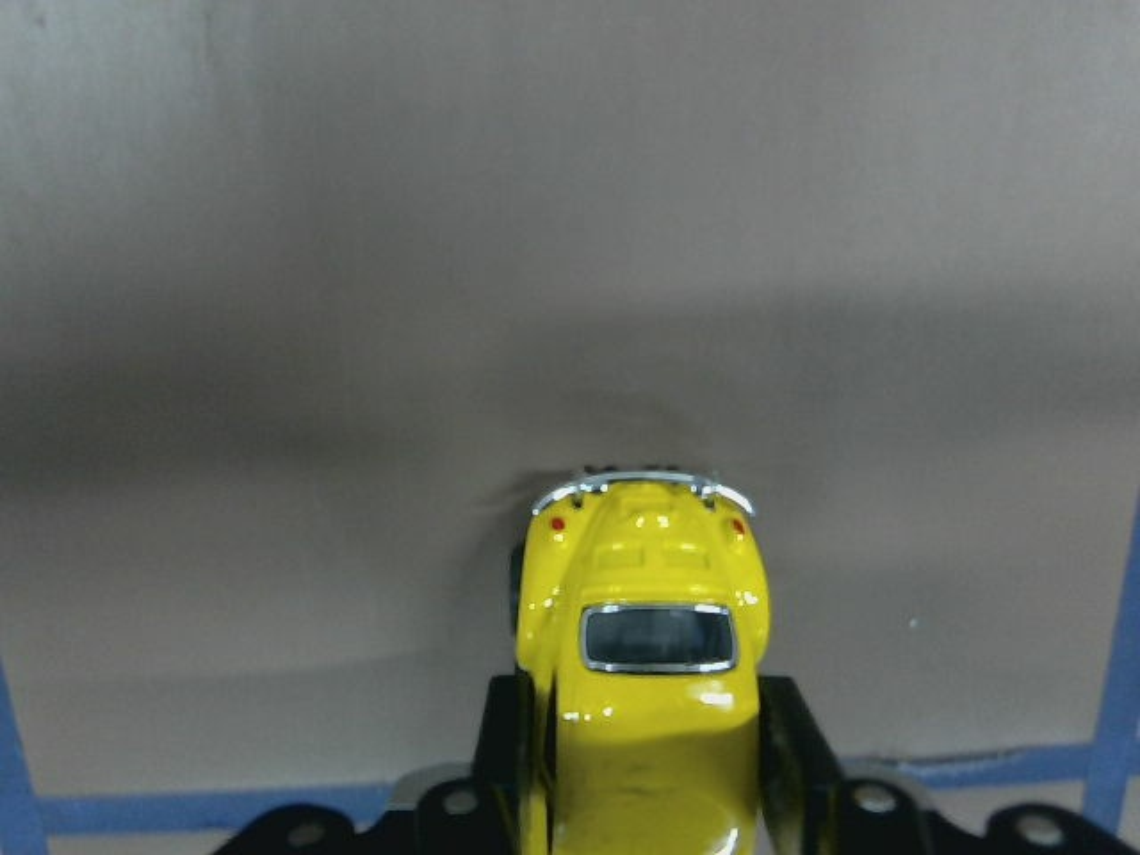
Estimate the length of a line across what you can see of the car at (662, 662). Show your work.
True size ≈ 4.1 cm
Edge pixels: (517, 662), (757, 662)
Apparent size = 757 - 517 = 240 px
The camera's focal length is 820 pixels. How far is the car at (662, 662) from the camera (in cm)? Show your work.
Depth = focal length * true size / apparent size = 820 * 4.1 / 240 = 14.0 cm
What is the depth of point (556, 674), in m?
0.134
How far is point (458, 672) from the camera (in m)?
0.175
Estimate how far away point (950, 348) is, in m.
0.160
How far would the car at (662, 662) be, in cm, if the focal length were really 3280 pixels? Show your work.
Depth = focal length * true size / apparent size = 3280 * 4.1 / 240 = 56.0 cm
